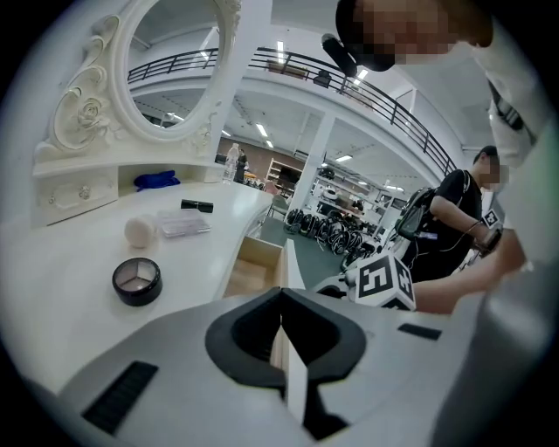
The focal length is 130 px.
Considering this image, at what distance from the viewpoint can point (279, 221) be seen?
285.5 centimetres

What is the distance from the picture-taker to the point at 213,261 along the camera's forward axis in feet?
0.547

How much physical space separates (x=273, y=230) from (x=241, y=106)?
12.334ft

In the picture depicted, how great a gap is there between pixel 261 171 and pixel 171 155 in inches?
191.43

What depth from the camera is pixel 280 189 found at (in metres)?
4.911

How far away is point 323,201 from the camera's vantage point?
9.003 ft

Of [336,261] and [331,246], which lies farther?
[331,246]

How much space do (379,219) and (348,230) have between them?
1.067m

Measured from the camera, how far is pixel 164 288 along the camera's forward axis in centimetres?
10.2

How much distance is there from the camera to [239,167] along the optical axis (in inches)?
177.70

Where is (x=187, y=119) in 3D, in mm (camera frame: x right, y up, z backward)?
(-384, 444, -402)

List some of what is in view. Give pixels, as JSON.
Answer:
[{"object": "oval mirror", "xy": [170, 62]}, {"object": "compact", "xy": [136, 282]}]

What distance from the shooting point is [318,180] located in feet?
8.877

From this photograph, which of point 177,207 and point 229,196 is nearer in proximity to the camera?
point 177,207

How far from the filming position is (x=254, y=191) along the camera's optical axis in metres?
0.725

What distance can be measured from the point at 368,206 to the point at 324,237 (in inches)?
66.05

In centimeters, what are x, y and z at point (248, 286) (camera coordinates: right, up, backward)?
(-7.4, -15.8, -30.7)

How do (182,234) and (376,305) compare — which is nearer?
(376,305)
